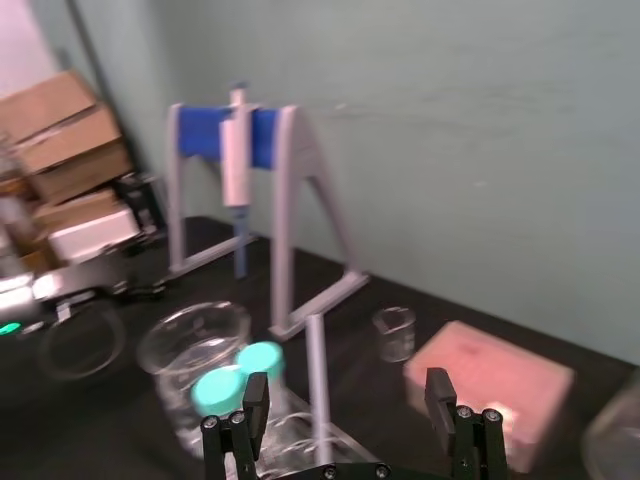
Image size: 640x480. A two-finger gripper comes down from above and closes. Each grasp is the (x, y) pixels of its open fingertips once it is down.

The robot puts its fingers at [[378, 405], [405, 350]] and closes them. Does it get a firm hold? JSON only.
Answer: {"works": false, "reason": "finger_hits_object"}

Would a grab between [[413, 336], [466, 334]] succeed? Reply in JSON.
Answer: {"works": false, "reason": "finger_hits_object"}

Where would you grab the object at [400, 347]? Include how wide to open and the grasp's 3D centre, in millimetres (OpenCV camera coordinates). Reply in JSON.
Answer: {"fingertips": [[369, 339], [421, 338]], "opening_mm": 60, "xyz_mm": [82, 106, 451]}

